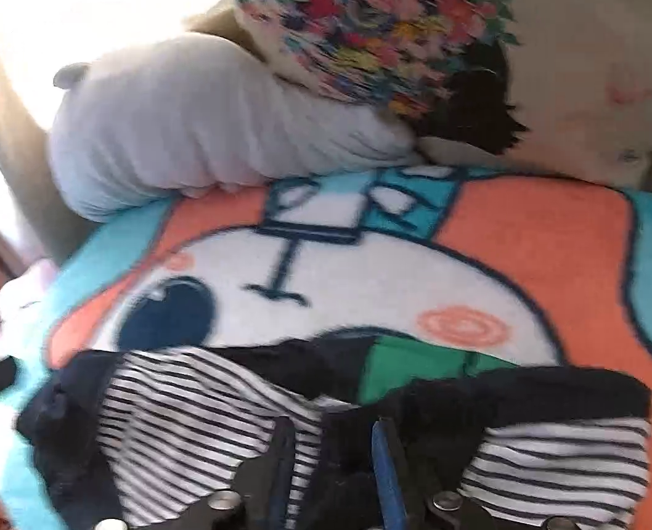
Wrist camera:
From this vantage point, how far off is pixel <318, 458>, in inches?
approx. 5.4 inches
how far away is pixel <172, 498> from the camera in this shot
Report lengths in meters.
approx. 0.145 meters
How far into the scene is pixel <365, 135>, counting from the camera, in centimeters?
approx. 28.4 centimeters
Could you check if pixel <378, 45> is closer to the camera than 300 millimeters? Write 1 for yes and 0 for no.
1
